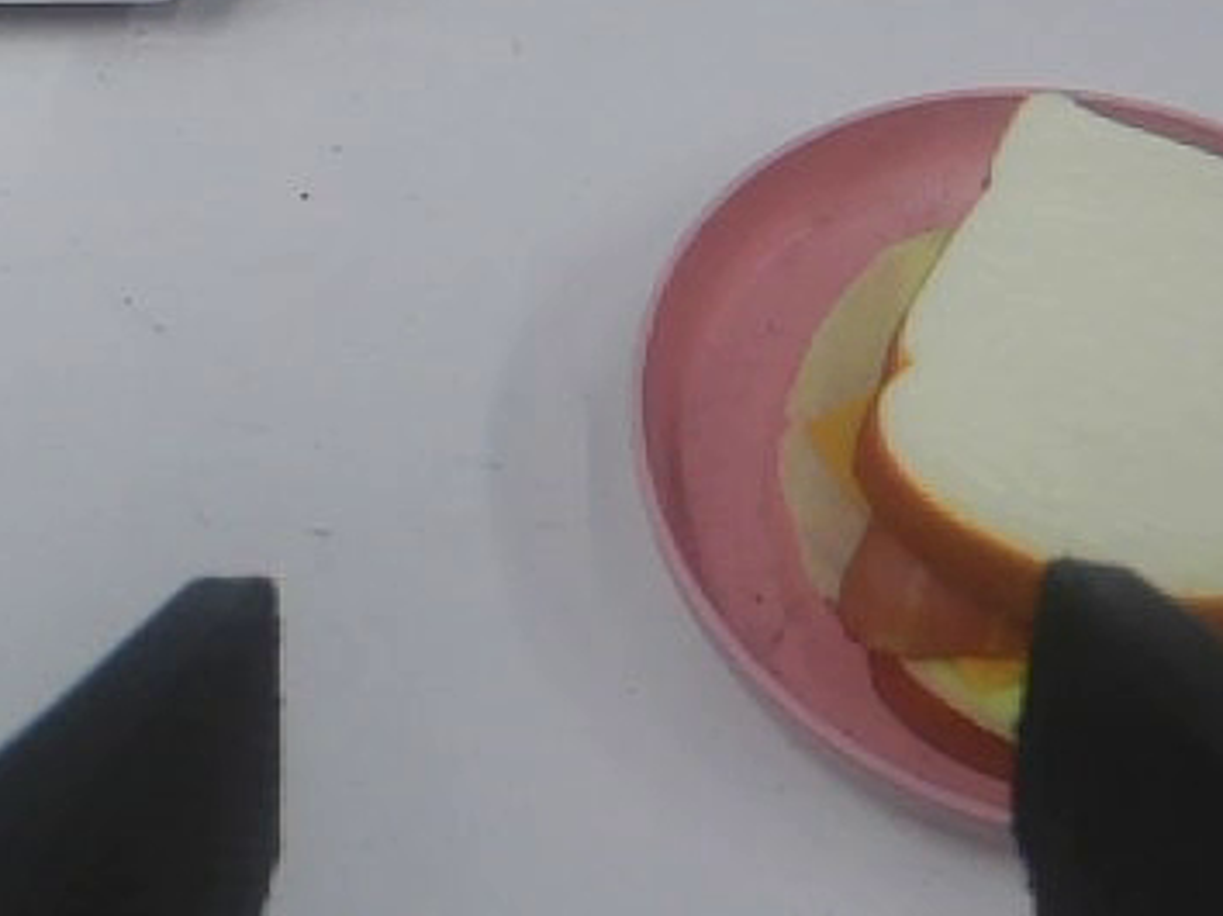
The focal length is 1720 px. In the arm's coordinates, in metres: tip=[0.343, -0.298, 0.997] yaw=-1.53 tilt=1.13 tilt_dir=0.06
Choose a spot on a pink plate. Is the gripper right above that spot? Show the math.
Pink plate: at (671, 416)
Spot straight below the gripper: below the image
Error right in the image ≈ 0.006 m
Error up in the image ≈ 0.205 m
Image right, in the arm's axes = (cos(yaw), sin(yaw)) = (cos(-1.53), sin(-1.53)) = (0.041, -0.999)
Image up, in the arm's axes = (-sin(yaw), cos(yaw)) = (0.999, 0.041)
Move = error right × image right + error up × image up = 0.006 × (0.041, -0.999) + 0.205 × (0.999, 0.041) = (0.205, 0.002) m
Goal = tip + move = (0.343, -0.298) + (0.205, 0.002) = (0.548, -0.296) m
Distance to move = √(0.205² + 0.002²) = 0.205 m
Lined up (within 0.02 m)? 0.205 ≥ 0.02, so no
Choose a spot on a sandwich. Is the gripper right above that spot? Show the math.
Sandwich: at (1145, 416)
Spot straight below the gripper: below the image
Error right in the image ≈ 0.106 m
Error up in the image ≈ 0.167 m
Image right, in the arm's axes = (cos(yaw), sin(yaw)) = (cos(-1.53), sin(-1.53)) = (0.041, -0.999)
Image up, in the arm's axes = (-sin(yaw), cos(yaw)) = (0.999, 0.041)
Move = error right × image right + error up × image up = 0.106 × (0.041, -0.999) + 0.167 × (0.999, 0.041) = (0.171, -0.099) m
Goal = tip + move = (0.343, -0.298) + (0.171, -0.099) = (0.514, -0.397) m
Distance to move = √(0.171² + (-0.099)²) = 0.198 m
Lined up (within 0.02 m)? 0.198 ≥ 0.02, so no
